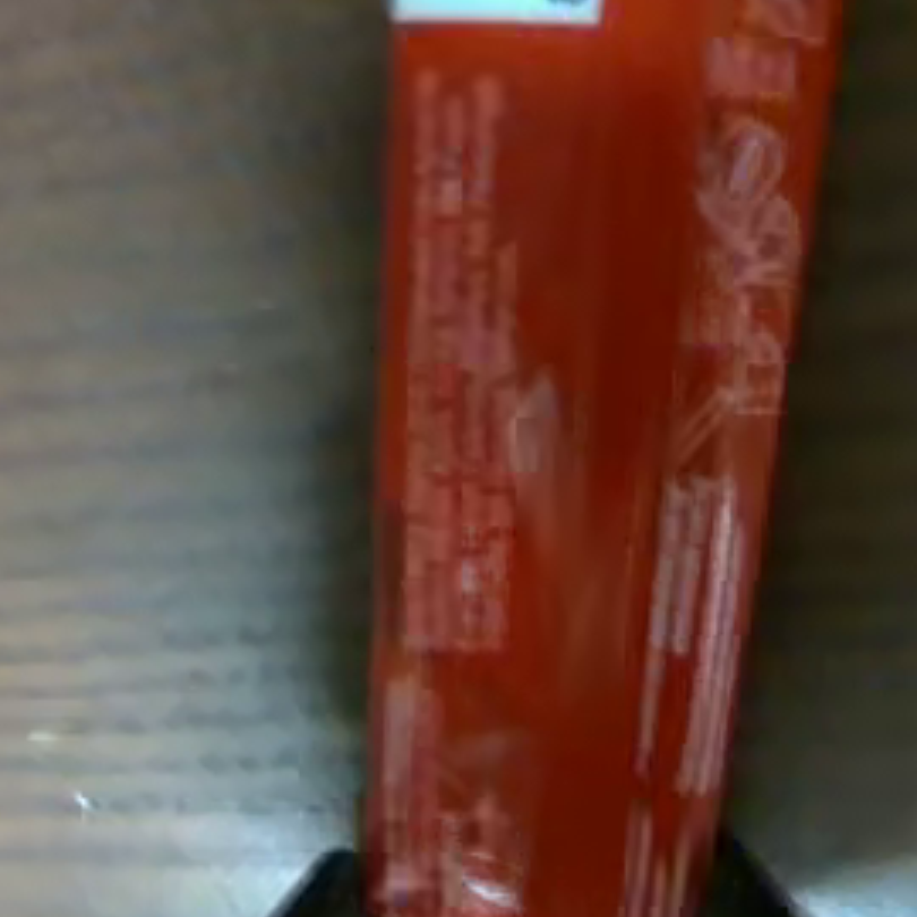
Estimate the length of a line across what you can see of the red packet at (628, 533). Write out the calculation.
Physical size ≈ 2.7 cm
Opposite edges: (379, 526), (763, 537)
Size in the image = sqrt((763 - 379)^2 + (537 - 526)^2) = 384 px
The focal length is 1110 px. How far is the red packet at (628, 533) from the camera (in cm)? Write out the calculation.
Depth = focal length * physical size / size in the image = 1110 * 2.7 / 384 = 7.8 cm
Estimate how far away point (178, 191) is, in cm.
8.5
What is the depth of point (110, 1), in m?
0.081
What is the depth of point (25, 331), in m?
0.090
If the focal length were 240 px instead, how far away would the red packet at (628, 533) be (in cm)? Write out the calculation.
Depth = focal length * physical size / size in the image = 240 * 2.7 / 384 = 1.7 cm
